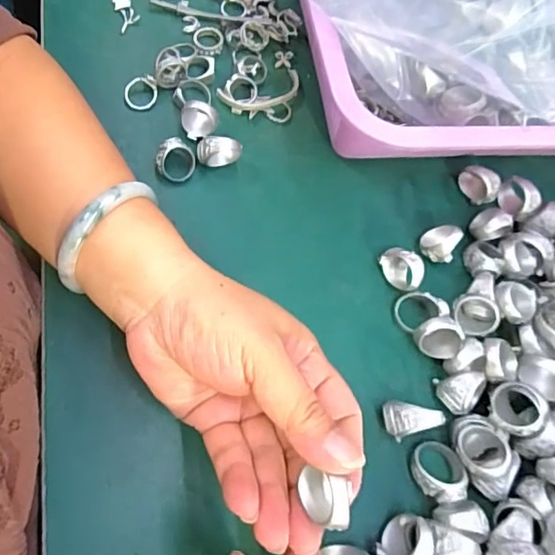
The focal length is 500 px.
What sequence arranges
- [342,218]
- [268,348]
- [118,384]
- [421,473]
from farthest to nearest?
1. [342,218]
2. [421,473]
3. [118,384]
4. [268,348]

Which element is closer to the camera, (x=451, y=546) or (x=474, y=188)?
(x=451, y=546)

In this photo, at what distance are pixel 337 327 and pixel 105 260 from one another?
161 mm

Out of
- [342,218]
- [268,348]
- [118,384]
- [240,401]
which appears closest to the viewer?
[268,348]

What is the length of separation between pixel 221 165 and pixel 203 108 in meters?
0.042

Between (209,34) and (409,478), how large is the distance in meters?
0.311

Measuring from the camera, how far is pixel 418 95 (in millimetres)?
338

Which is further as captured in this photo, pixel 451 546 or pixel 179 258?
pixel 451 546

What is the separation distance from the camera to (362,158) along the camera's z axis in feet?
1.225

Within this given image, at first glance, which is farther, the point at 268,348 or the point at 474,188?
the point at 474,188

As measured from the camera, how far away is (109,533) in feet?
0.896

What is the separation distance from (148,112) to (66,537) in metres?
0.254

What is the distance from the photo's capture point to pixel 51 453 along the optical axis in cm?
27.4

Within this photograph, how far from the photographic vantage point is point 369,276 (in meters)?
0.352

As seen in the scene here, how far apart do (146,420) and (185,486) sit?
3.8 cm

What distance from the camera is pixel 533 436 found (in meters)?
0.328

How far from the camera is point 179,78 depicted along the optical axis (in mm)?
336

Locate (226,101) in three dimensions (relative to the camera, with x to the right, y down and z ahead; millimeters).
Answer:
(-37, -126, 344)

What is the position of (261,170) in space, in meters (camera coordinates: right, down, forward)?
(-0.013, -0.075, 0.347)

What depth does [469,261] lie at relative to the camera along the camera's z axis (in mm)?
373

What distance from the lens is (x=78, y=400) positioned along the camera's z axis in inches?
11.05

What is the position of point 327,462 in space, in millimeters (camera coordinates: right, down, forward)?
(14, 67, 217)

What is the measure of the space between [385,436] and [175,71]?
0.263 metres
